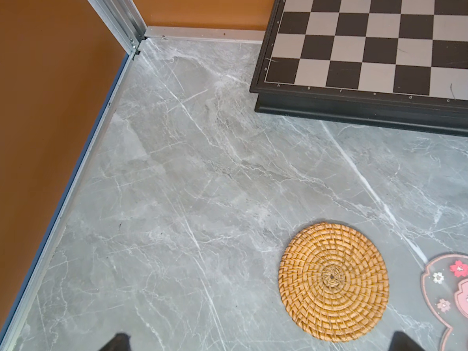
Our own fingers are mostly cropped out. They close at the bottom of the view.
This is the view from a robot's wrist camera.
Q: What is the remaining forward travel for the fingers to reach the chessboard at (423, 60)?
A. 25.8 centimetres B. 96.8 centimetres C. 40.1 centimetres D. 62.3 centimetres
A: A
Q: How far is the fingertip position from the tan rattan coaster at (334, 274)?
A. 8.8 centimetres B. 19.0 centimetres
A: B
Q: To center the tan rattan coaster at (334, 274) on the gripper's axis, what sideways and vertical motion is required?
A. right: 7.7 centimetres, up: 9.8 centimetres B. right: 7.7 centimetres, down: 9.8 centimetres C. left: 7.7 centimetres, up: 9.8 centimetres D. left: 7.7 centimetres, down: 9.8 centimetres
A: B
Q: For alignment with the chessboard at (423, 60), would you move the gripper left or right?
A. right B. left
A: A
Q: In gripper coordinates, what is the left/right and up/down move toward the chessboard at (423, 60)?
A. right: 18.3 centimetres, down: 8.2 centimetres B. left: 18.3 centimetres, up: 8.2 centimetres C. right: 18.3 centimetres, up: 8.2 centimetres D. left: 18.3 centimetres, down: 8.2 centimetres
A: C
